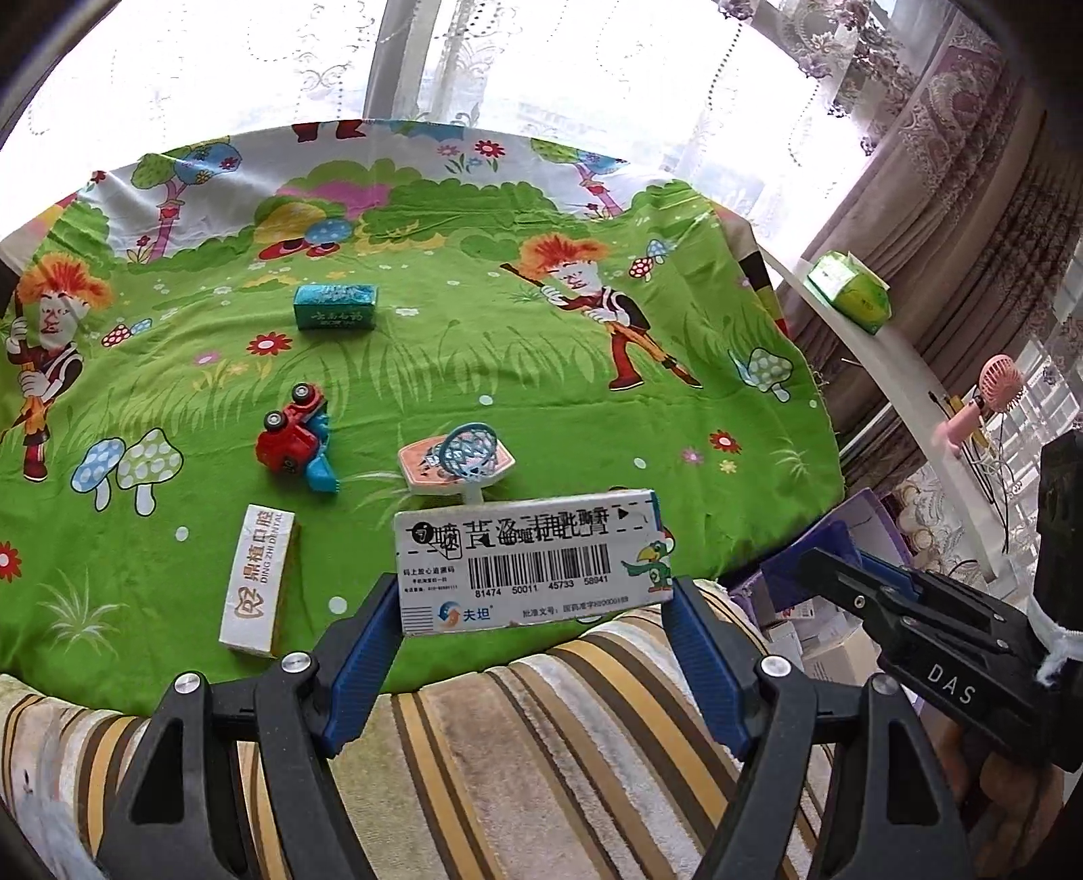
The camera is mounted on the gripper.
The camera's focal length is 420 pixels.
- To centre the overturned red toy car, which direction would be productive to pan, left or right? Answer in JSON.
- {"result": "left"}
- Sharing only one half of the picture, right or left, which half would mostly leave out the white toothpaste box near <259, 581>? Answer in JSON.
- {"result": "right"}
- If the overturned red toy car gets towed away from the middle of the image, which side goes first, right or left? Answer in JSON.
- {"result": "left"}
